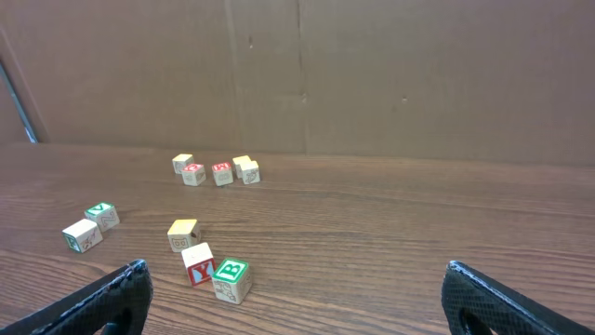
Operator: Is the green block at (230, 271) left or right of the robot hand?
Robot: Pretty sure it's left.
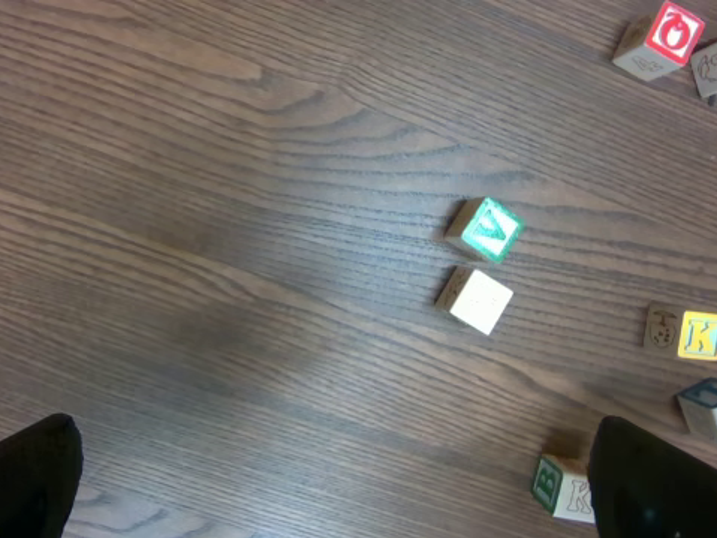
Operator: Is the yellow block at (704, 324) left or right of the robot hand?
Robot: Pretty sure it's right.
